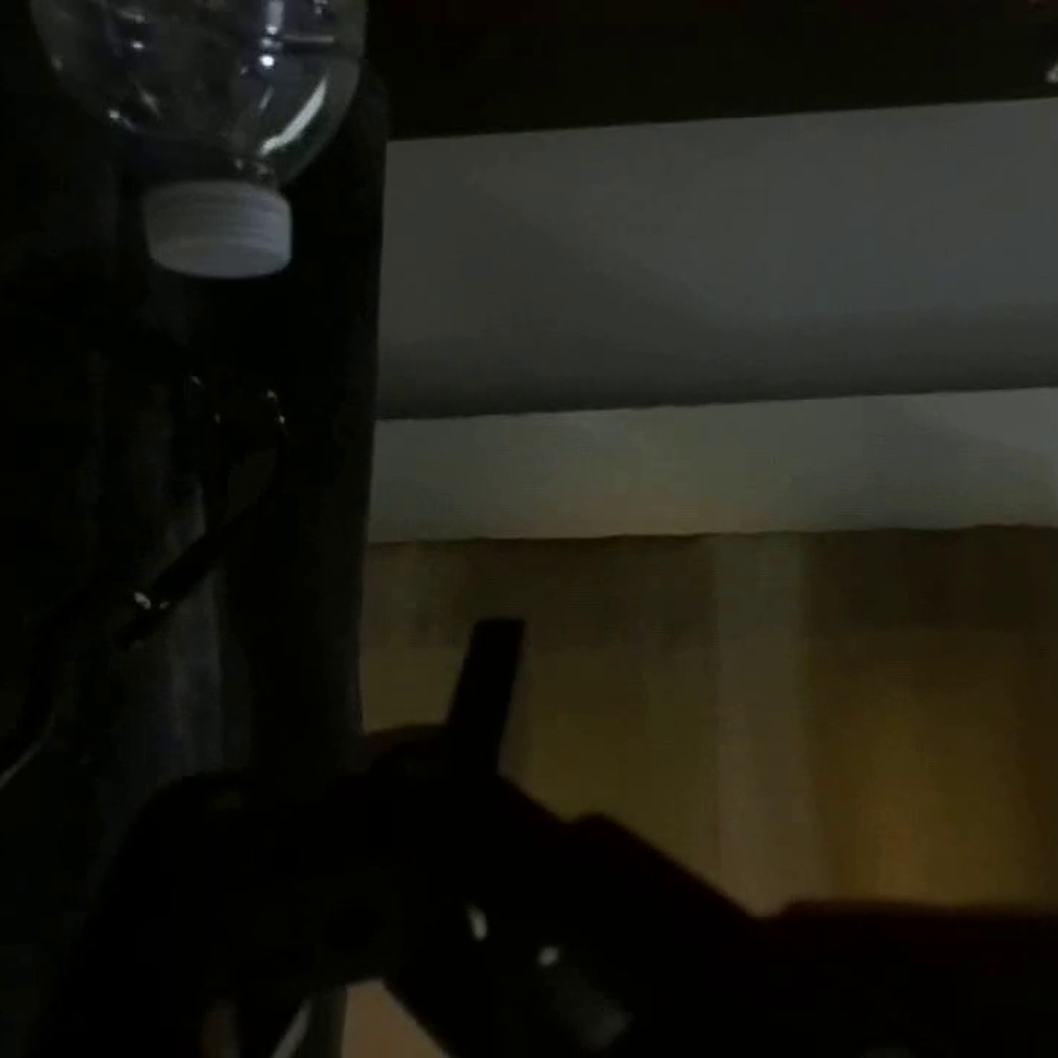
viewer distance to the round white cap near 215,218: 21.1 cm
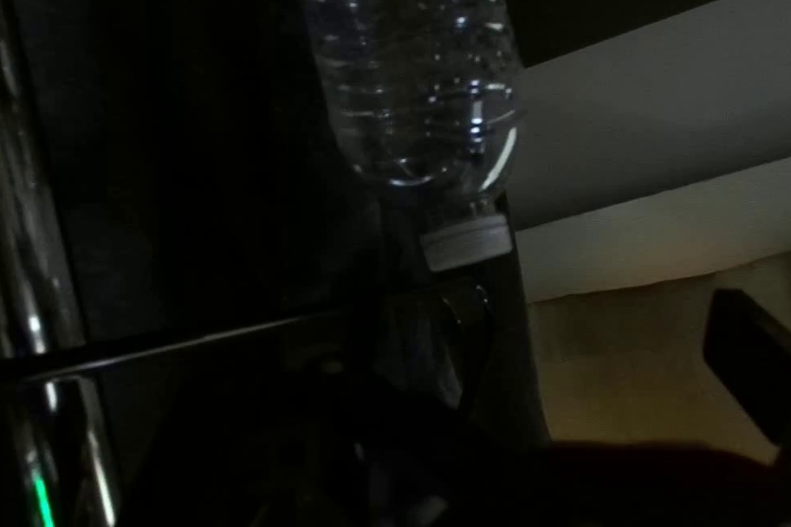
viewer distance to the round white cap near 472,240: 18.2 cm
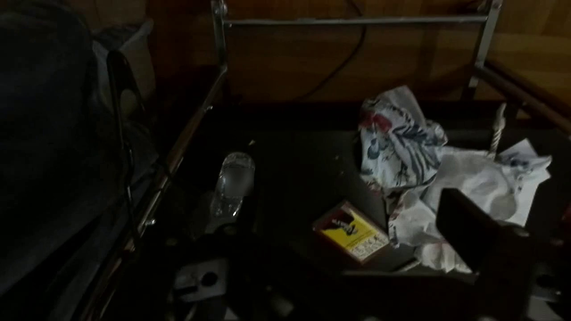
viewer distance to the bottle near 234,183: 63.1 cm
